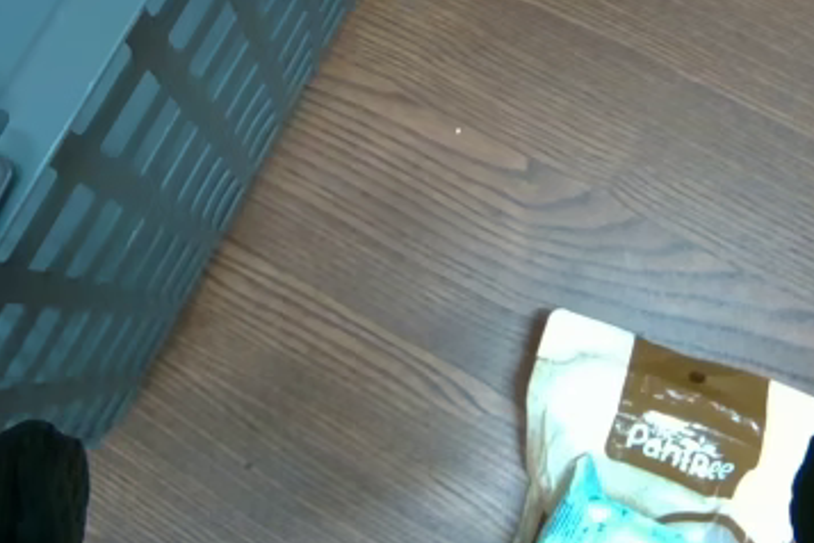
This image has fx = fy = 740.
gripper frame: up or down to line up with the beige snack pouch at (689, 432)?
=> Down.
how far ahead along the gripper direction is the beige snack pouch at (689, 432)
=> 20.0 cm.
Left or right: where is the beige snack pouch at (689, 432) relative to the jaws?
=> Right.
